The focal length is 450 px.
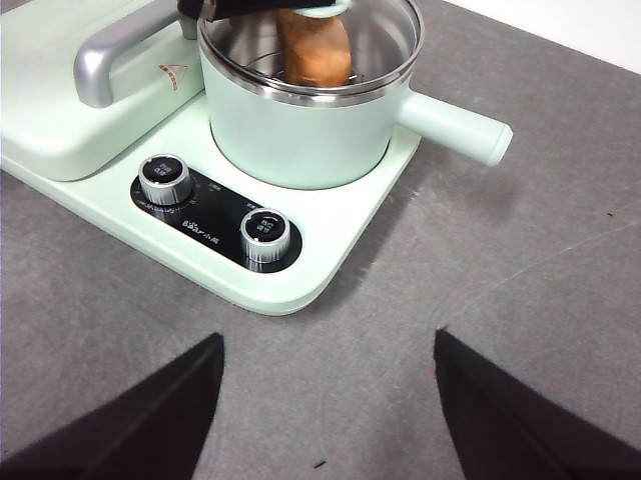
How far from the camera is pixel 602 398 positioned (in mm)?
336

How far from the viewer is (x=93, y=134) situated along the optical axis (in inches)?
12.36

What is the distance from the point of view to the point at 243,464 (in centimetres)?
28.3

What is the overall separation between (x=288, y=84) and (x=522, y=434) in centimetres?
24.2

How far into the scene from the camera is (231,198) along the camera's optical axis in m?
0.332

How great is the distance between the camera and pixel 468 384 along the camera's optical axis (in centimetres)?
9.6

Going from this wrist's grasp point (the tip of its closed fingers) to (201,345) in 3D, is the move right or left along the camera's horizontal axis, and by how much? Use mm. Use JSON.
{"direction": "left", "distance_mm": 32}

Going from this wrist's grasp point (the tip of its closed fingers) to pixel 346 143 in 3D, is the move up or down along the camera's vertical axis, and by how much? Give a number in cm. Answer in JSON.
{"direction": "up", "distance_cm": 9.7}

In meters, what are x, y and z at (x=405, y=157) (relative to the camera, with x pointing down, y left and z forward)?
(-0.069, -0.065, 0.382)

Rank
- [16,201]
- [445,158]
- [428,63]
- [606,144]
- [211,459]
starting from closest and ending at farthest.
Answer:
[211,459]
[16,201]
[445,158]
[606,144]
[428,63]

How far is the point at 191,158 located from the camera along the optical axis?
35.0 cm

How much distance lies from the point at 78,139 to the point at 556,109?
501mm

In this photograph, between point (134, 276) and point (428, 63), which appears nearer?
point (134, 276)

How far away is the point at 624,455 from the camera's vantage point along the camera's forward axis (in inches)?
2.69

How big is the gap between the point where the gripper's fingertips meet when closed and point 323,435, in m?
0.202

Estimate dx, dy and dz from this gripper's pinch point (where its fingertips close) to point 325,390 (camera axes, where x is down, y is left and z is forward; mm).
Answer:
(77, 3, 192)

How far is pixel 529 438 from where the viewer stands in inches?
2.94

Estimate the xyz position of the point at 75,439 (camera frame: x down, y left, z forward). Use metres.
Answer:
(0.032, 0.041, 0.073)

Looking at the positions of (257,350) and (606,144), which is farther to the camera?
(606,144)

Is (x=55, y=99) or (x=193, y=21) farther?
(x=193, y=21)

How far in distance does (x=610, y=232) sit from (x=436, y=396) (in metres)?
0.251

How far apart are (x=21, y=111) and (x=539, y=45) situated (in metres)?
0.607

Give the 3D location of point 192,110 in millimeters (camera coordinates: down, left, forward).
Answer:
(-107, 114, 379)

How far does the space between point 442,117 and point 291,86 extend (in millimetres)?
113

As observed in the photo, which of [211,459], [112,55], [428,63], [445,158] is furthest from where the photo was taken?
[428,63]

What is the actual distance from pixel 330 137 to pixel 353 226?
68 mm

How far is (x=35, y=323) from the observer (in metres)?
0.318
